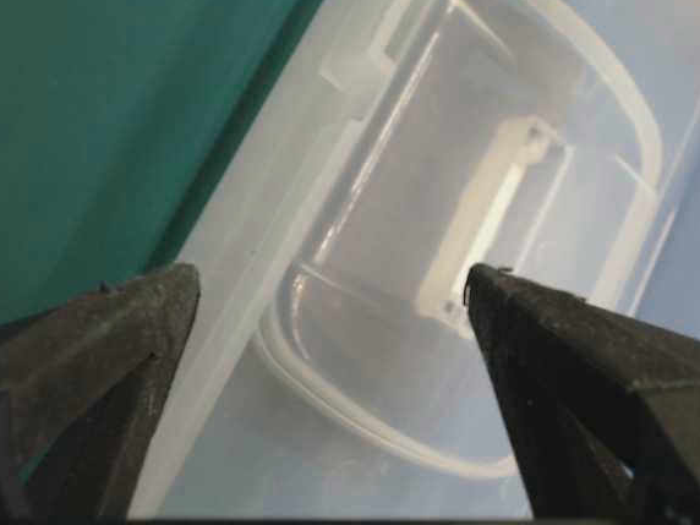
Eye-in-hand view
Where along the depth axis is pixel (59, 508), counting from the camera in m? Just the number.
0.122
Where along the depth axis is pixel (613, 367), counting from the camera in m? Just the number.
0.101
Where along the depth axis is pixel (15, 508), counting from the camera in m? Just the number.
0.092
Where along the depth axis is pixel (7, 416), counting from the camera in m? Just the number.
0.090
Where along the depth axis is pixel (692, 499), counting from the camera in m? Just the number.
0.088
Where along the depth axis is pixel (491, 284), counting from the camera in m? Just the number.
0.151
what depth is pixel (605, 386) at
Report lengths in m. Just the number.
0.100
